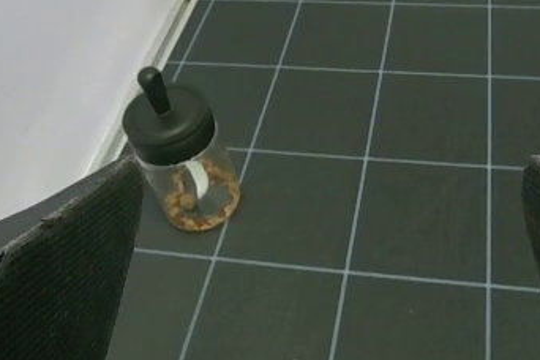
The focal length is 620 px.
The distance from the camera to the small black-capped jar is 43 centimeters.
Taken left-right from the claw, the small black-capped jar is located 12 centimeters to the left.
